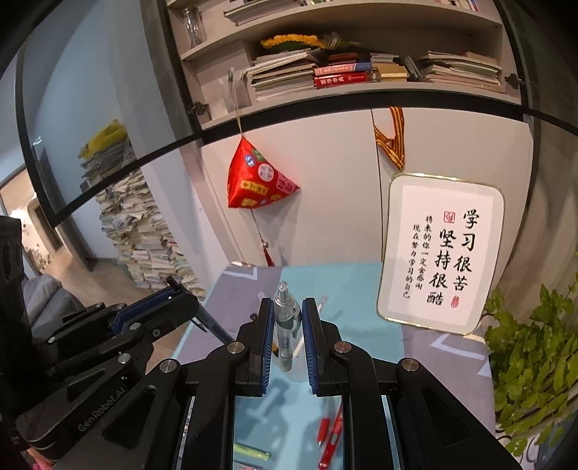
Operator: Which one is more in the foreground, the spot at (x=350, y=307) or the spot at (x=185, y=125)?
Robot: The spot at (x=350, y=307)
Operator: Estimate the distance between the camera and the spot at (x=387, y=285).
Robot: 33.8 cm
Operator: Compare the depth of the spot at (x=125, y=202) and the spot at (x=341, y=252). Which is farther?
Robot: The spot at (x=125, y=202)
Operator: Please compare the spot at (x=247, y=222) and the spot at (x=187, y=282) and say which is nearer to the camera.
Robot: The spot at (x=247, y=222)
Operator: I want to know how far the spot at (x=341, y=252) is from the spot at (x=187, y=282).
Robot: 88.2 cm
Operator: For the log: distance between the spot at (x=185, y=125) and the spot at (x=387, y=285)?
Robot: 68.6 cm
